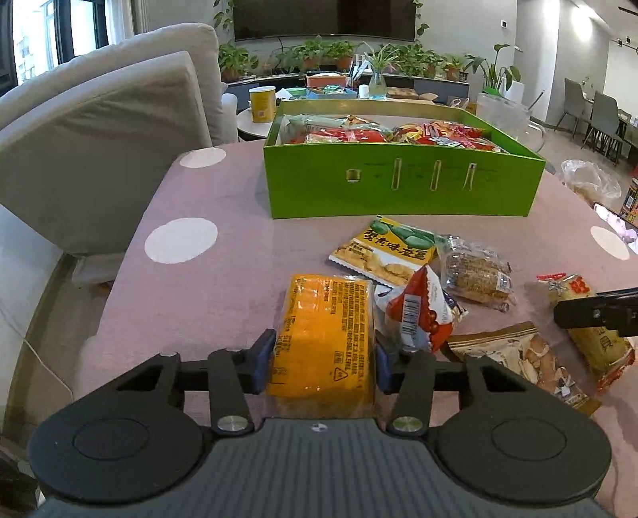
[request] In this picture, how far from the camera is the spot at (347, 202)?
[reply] 26.5 cm.
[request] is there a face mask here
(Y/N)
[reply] N.
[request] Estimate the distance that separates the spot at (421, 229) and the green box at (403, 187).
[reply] 4.1 cm.
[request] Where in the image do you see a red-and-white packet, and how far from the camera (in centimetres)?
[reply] (417, 315), 14.3 cm
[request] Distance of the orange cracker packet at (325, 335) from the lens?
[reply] 13.2 cm.
